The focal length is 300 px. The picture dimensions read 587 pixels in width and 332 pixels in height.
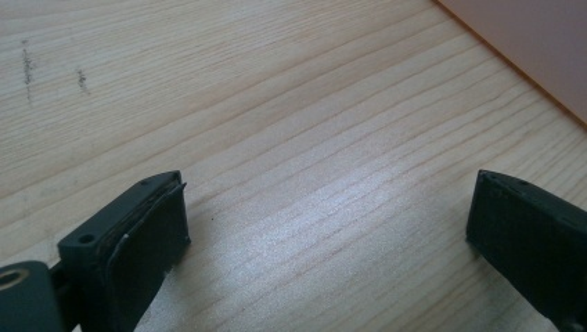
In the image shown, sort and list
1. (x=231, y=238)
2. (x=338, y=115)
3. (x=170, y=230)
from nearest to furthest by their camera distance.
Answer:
(x=170, y=230) < (x=231, y=238) < (x=338, y=115)

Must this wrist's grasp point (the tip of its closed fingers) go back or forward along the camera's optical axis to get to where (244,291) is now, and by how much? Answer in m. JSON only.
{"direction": "back", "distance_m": 0.019}

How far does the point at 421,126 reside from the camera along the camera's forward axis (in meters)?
0.12

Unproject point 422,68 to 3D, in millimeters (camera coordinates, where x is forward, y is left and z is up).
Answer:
(134, -58, 44)

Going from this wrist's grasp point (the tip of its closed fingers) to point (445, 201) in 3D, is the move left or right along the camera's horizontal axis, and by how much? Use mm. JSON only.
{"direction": "right", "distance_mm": 45}

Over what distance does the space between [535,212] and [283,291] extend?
0.07 m

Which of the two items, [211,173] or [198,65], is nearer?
[211,173]

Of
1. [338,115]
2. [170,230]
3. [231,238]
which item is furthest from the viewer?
[338,115]

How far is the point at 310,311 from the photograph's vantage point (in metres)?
0.09

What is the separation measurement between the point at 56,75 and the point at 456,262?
0.582ft

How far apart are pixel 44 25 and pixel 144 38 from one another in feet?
0.17

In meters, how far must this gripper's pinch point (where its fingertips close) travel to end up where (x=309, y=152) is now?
0.01

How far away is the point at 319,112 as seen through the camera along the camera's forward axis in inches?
4.86

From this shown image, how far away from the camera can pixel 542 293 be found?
0.225 ft

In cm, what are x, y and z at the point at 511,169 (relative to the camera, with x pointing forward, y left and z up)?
(11.3, -8.2, -0.1)

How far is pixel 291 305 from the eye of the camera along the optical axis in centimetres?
9.3

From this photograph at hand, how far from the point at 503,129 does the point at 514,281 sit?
69mm

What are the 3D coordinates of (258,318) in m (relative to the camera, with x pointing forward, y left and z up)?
(0.091, 0.011, -0.046)

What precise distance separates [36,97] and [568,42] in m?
0.21

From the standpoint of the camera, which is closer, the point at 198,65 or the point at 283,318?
the point at 283,318

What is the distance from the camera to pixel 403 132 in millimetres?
120

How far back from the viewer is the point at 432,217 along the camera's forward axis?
0.343 feet

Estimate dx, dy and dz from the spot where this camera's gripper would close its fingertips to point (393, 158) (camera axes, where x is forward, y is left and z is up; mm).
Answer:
(1, -29, 10)

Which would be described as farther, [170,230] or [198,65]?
[198,65]

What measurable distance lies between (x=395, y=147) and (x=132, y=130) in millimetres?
104

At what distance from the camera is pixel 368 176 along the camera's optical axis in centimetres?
11.1

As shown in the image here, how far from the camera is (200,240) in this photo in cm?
10.1
